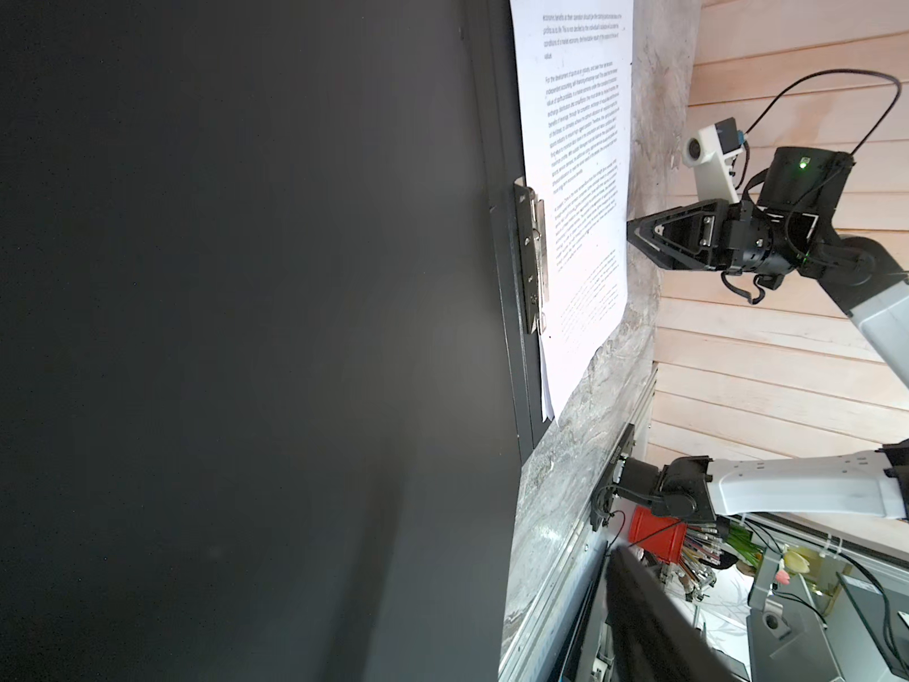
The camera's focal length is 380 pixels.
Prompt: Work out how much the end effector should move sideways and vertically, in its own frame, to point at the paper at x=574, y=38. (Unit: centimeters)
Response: right by 5.4 cm; up by 14.6 cm

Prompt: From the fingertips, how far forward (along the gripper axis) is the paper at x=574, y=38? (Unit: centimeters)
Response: 24.4 cm

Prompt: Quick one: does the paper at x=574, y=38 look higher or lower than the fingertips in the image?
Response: higher

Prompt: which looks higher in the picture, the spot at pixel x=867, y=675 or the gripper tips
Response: the gripper tips

